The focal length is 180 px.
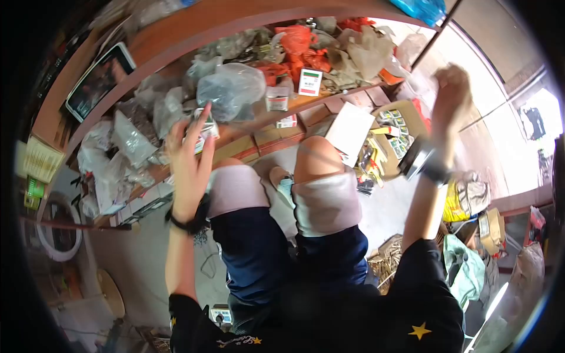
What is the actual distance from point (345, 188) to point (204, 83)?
50.9 centimetres

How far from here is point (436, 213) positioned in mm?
241

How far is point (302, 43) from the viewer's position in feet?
1.752

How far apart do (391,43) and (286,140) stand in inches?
26.67

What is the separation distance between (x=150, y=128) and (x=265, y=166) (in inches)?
23.18

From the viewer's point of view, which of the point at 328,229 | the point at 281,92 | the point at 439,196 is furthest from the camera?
the point at 281,92

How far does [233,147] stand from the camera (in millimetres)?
775

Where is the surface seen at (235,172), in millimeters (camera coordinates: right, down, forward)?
(-107, -13, 347)

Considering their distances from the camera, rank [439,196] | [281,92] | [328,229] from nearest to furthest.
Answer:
[439,196]
[328,229]
[281,92]

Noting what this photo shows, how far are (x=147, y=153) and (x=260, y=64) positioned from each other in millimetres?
494

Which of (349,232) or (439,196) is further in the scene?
(349,232)

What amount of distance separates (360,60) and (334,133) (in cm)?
30.7

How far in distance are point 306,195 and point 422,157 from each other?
9.50 inches

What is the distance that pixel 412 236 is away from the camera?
0.281 m

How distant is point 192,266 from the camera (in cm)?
27.5

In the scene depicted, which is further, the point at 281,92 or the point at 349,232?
the point at 281,92

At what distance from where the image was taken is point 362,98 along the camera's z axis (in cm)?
83.3

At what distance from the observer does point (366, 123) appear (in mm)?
711

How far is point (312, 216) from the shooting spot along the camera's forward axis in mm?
382

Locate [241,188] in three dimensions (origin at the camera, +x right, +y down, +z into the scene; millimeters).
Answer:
(-95, 18, 349)

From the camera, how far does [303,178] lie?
39.0 cm

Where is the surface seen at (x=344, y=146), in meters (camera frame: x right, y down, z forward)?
(0.209, -0.127, 0.673)
